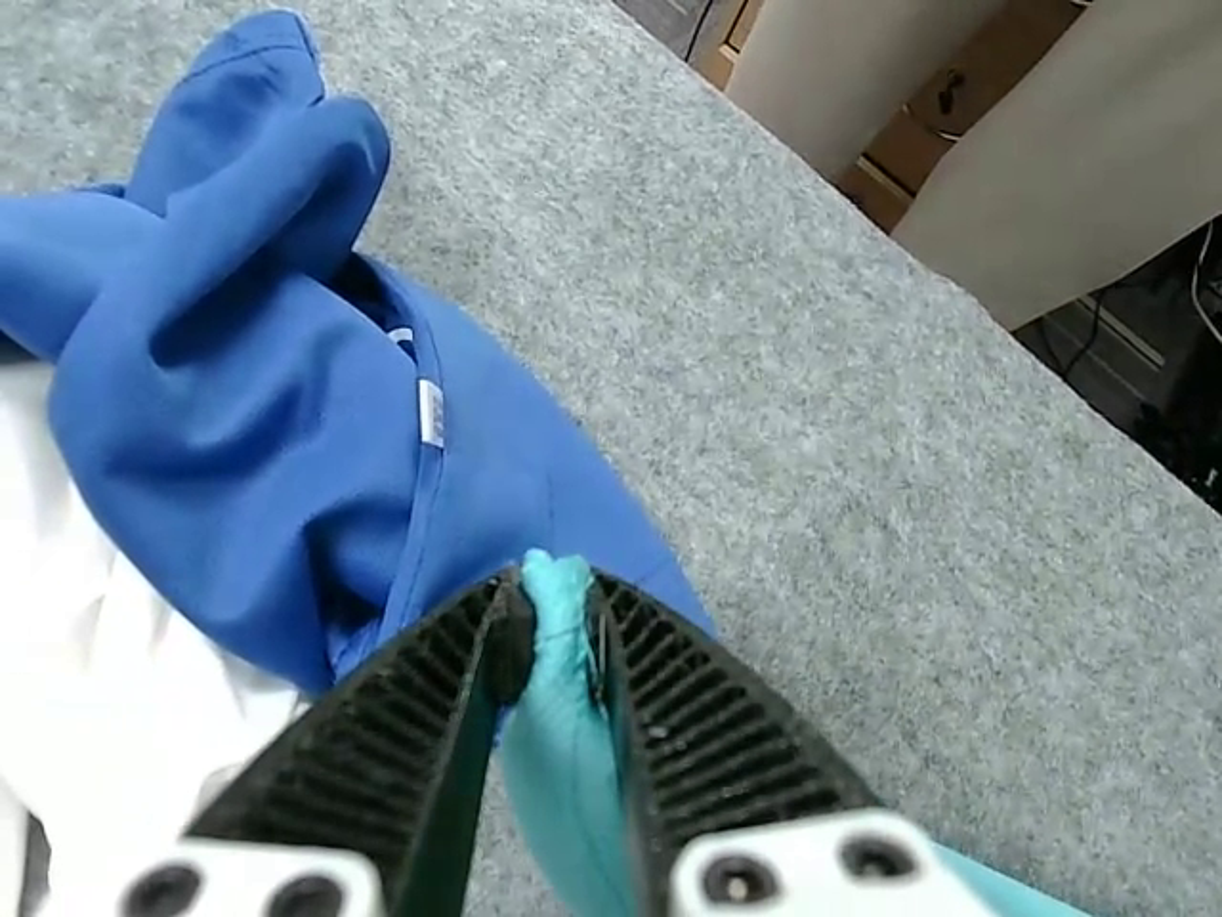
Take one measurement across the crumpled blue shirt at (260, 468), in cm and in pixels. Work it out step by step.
Physical span ≈ 9.7 cm
Endpoints: (129, 557), (474, 324)
Span in the image = √((474 − 129)² + (557 − 324)²) = 416 px
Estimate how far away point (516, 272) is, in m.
0.278
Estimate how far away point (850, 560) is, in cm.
26.5
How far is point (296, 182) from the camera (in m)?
0.195
